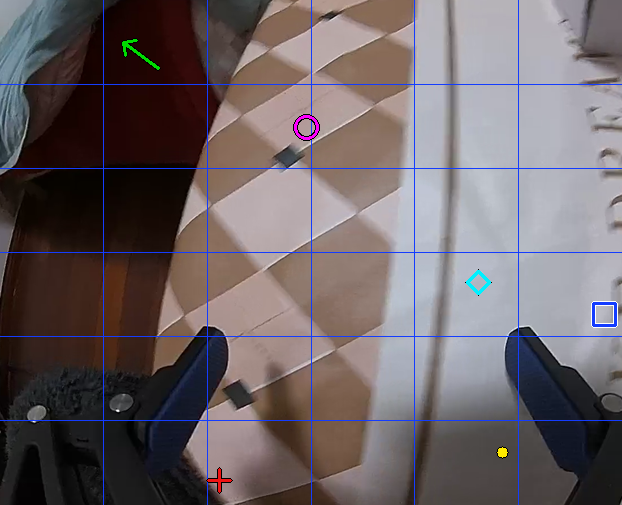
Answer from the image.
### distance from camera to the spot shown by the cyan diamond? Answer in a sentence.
The photo places the spot shown by the cyan diamond at a depth of 12.4 cm.

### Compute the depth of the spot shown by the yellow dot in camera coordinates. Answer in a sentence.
From the lens, the spot shown by the yellow dot is about 10.1 cm away.

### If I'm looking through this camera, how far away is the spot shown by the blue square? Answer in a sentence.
The spot shown by the blue square appears at a camera distance of 9.9 cm.

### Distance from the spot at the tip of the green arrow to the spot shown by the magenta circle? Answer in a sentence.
The spot shown by the magenta circle and the spot at the tip of the green arrow are 36.1 cm apart.

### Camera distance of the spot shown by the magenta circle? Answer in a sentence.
The spot shown by the magenta circle sits 17.8 cm from the camera.

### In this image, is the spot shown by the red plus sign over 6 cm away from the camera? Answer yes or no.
yes

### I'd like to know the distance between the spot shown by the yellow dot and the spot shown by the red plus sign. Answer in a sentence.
A straight line from the spot shown by the yellow dot to the spot shown by the red plus sign would be 12.8 cm long.

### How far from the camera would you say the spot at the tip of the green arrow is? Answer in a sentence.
Relative to the camera, the spot at the tip of the green arrow sits at a depth of 34.4 cm.

